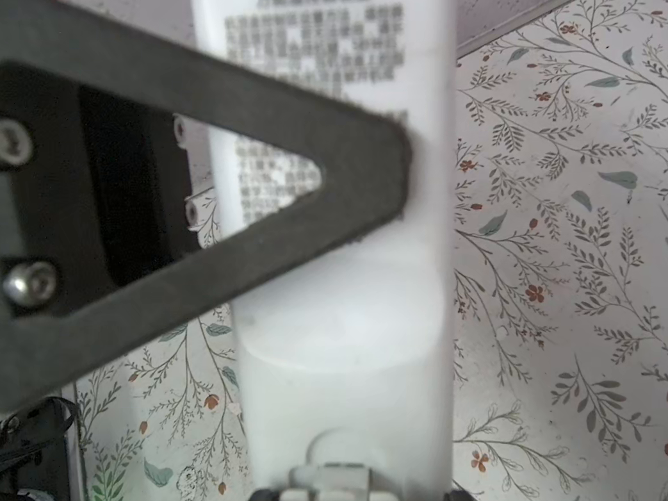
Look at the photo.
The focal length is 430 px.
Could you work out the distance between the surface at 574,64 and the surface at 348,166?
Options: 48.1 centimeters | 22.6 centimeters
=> 48.1 centimeters
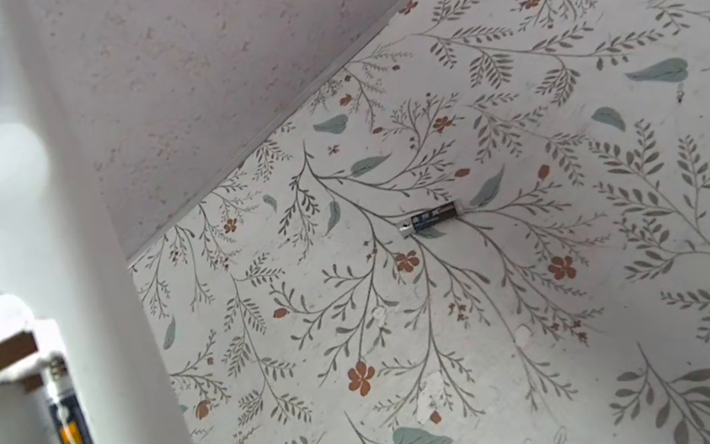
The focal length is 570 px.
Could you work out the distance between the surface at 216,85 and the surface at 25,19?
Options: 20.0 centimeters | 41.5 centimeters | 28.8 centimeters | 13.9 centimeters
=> 41.5 centimeters
